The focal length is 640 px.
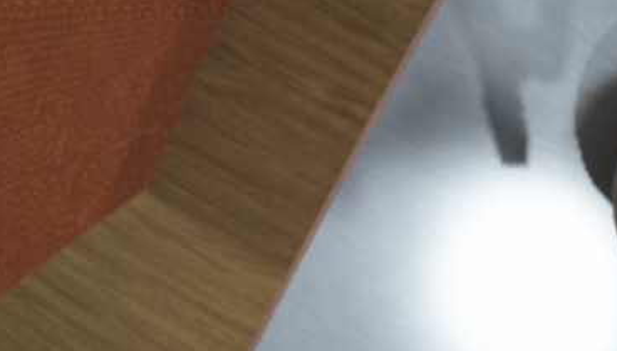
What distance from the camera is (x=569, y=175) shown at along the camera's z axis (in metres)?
0.18

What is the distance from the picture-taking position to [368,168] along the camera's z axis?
19.4 centimetres

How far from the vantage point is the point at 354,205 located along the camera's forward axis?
0.20 m

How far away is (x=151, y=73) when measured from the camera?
2.886 ft

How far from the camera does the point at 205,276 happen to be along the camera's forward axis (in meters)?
1.19

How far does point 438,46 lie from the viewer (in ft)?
0.59

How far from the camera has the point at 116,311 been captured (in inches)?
49.59

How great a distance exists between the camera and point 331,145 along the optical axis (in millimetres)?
1077
